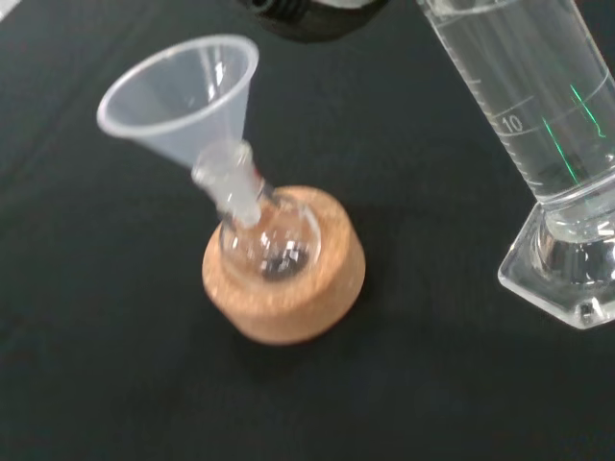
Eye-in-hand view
**Question:** Who's closer to the camera, the point at column 394, row 59 or the point at column 229, row 34?
**Answer:** The point at column 394, row 59 and the point at column 229, row 34 differ in depth, and the closer of them is the point at column 394, row 59.

**Question:** what is distance between the point at column 334, row 137 and the point at column 251, row 31
(in centimetres) Roughly is fine.
**Answer:** The direct distance between the point at column 334, row 137 and the point at column 251, row 31 works out to 17cm.

**Question:** Looking at this photo, what's the depth of the point at column 434, row 254 in centimetres? Roughly is fine.
**Answer:** The point at column 434, row 254 has a depth from the camera of 29cm.

**Question:** Of the point at column 334, row 137 and the point at column 127, row 380, which one is farther from the camera?
**Answer:** When the point at column 127, row 380 and the point at column 334, row 137 are compared by camera distance, the farther is the point at column 334, row 137.

**Question:** Tell me whether the point at column 434, row 154 is closer to the camera than the point at column 251, row 31. (Y/N)
**Answer:** Y

**Question:** Distance, the point at column 127, row 380 to the point at column 229, row 34 in centimetres? Roughly is fine.
**Answer:** The distance from the point at column 127, row 380 to the point at column 229, row 34 is 31cm.

